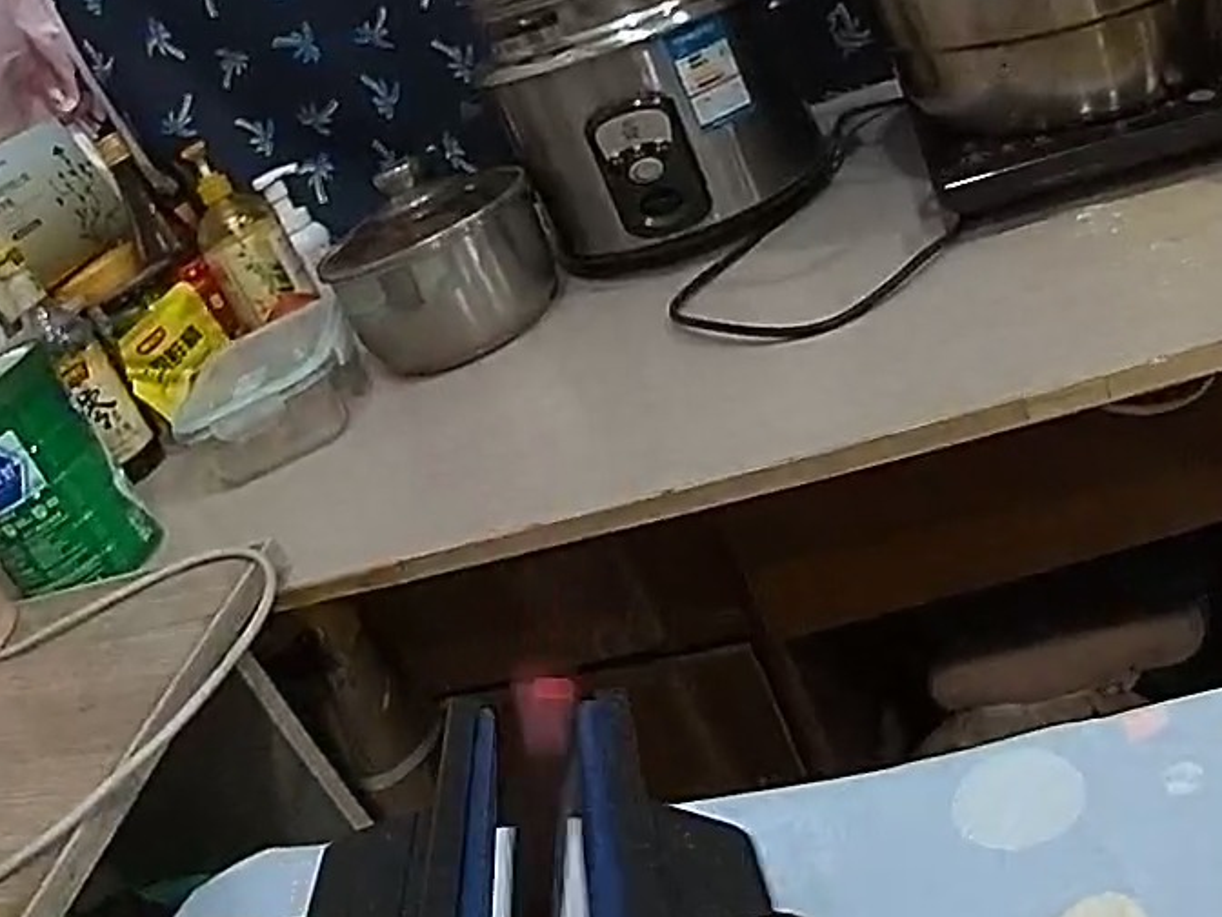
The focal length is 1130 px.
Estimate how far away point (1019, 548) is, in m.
0.67
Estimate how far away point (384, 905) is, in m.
0.09
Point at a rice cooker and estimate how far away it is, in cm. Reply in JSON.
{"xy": [650, 108], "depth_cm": 79.5}
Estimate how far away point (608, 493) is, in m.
0.62
